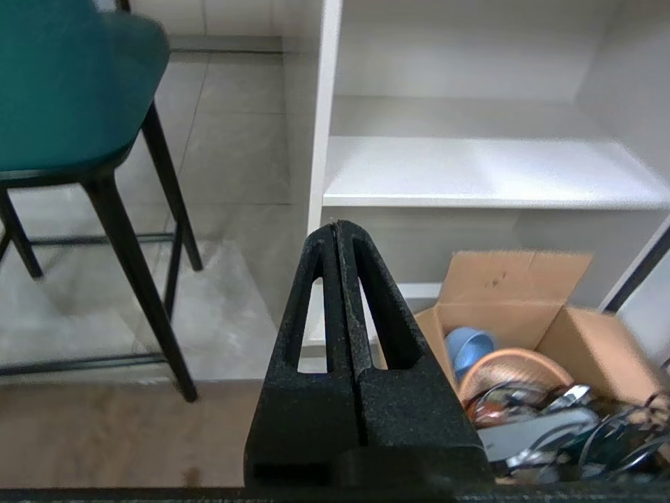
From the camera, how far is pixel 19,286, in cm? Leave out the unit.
105.7

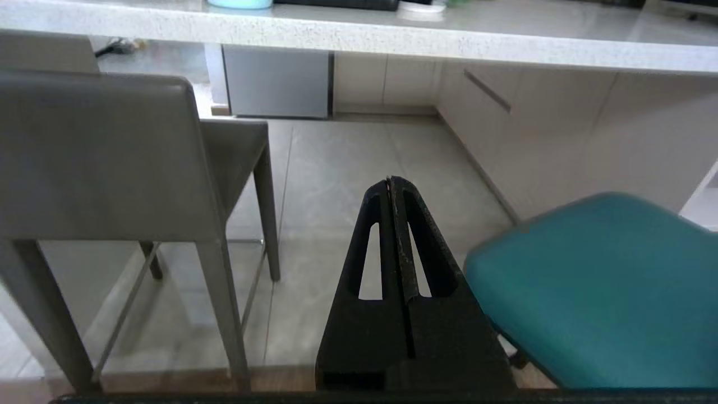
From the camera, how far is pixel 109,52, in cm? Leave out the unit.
335.3

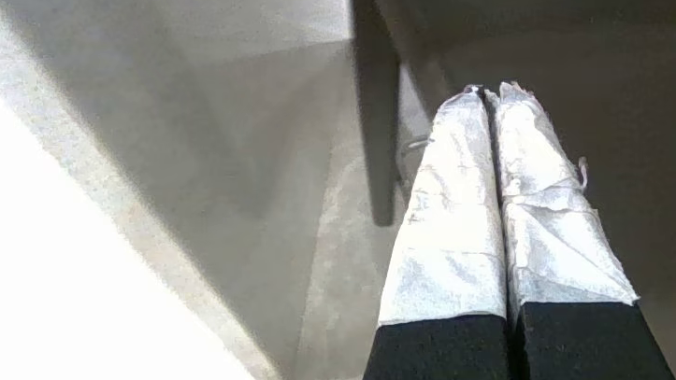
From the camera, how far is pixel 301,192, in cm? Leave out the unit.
79.6

